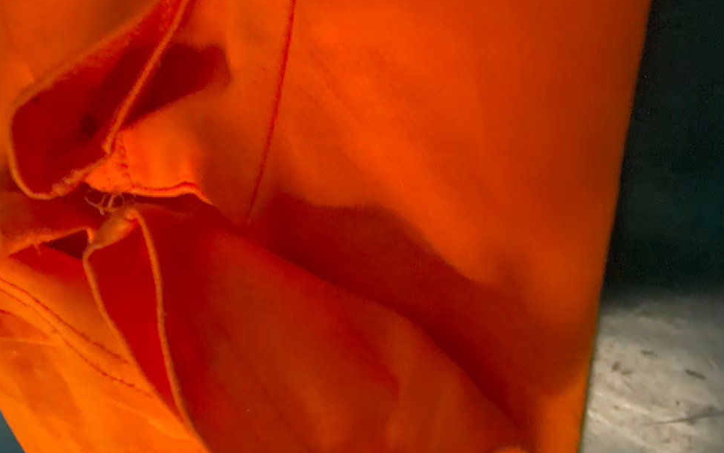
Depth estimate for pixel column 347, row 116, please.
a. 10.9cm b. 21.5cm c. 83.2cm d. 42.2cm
a
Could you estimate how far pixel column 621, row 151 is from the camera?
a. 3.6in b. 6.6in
a
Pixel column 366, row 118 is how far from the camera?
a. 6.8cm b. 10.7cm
b
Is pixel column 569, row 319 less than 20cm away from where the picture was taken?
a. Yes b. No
a
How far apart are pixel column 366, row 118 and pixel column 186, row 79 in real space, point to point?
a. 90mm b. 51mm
b
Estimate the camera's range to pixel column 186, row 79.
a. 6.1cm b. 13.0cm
b
